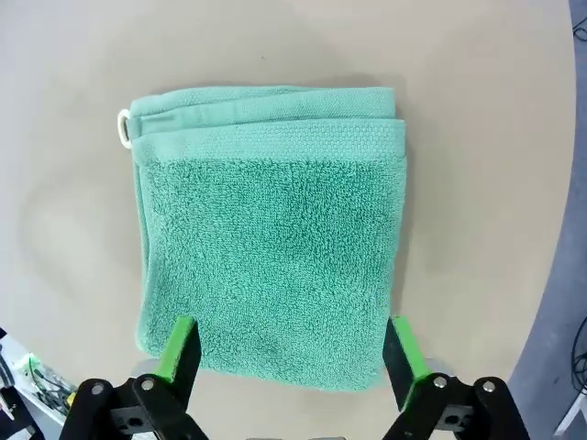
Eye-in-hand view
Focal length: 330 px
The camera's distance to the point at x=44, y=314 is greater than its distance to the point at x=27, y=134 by 8 cm.
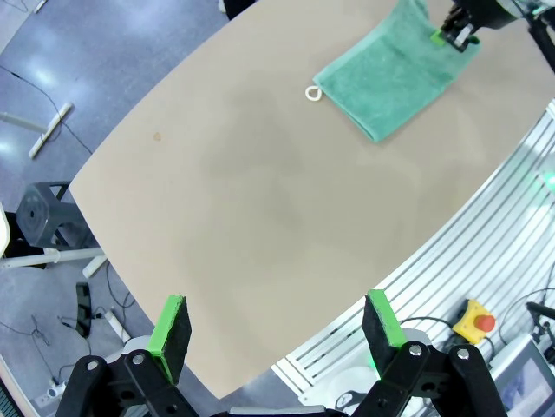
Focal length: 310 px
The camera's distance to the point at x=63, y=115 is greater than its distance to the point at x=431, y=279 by 107 cm.
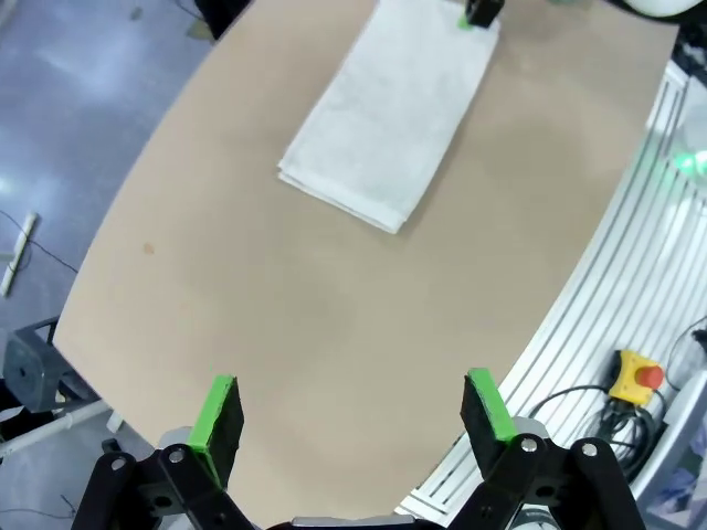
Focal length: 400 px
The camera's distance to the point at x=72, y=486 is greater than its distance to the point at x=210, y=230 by 103 cm.
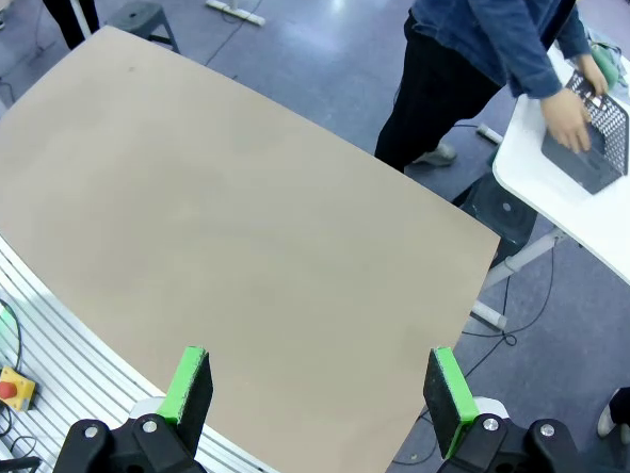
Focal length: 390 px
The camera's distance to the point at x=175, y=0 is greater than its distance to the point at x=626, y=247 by 152 cm.
